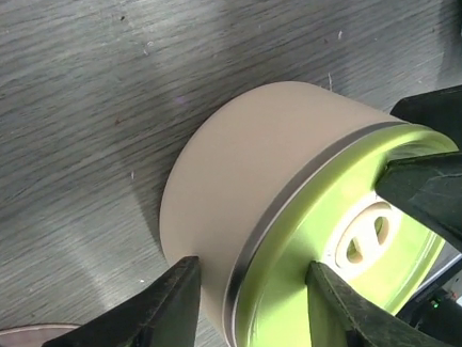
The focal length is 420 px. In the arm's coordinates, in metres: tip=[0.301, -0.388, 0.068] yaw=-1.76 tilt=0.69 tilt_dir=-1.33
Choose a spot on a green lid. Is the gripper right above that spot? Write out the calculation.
Green lid: at (271, 308)
Going straight down, the gripper lands at: (250, 266)
Offset right in the picture ≈ -0.003 m
Offset up in the picture ≈ -0.007 m
Picture right, in the arm's axes = (cos(yaw), sin(yaw)) = (cos(-1.76), sin(-1.76)) = (-0.188, -0.982)
Picture up, in the arm's axes = (-sin(yaw), cos(yaw)) = (0.982, -0.188)
Move = offset right * picture right + offset up * picture up = -0.003 * (-0.188, -0.982) + (-0.007) * (0.982, -0.188) = (-0.006, 0.004) m
Target = tip + move = (0.301, -0.388) + (-0.006, 0.004) = (0.295, -0.384) m
Distance to move = sqrt((-0.006)^2 + 0.004^2) = 0.007 m
Lined up (within 0.02 m)? 0.007 < 0.02, so yes
